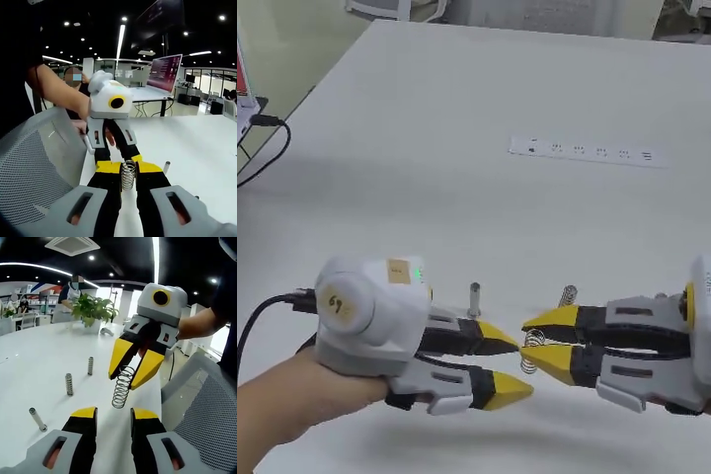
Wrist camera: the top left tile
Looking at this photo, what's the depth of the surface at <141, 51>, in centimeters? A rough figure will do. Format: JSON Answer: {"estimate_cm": 426}
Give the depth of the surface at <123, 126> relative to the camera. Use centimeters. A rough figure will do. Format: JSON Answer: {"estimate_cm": 20}
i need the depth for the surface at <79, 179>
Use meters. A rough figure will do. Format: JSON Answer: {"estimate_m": 0.24}
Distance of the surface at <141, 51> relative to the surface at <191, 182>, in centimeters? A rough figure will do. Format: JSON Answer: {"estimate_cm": 539}
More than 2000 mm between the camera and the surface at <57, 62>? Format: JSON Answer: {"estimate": true}
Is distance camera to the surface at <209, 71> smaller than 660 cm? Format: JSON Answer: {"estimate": true}
